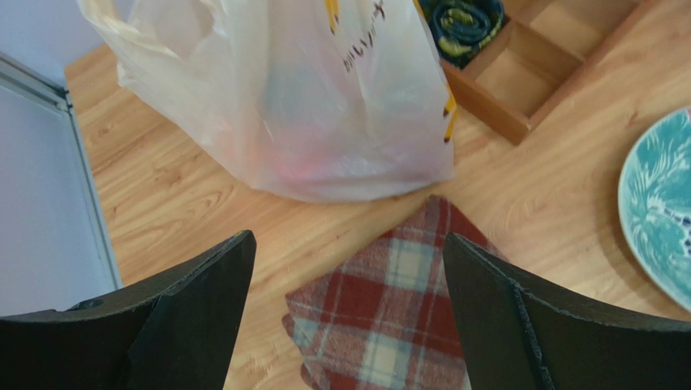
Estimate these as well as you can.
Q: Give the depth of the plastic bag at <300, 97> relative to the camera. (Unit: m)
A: Estimated at 0.305 metres.
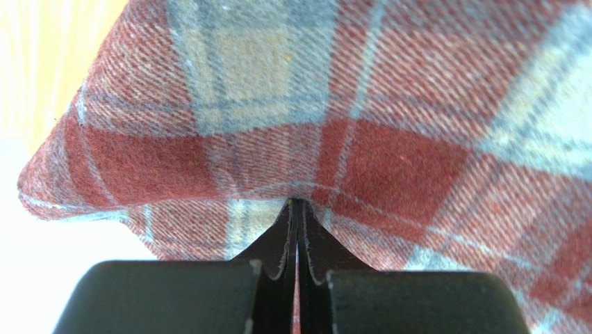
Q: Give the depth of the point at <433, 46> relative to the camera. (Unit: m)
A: Estimated at 0.077 metres.
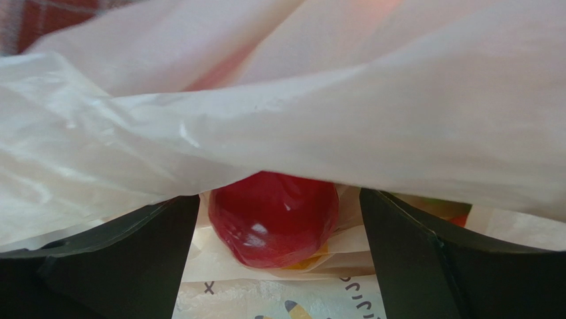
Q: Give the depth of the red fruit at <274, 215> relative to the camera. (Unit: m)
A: Estimated at 0.138 metres.
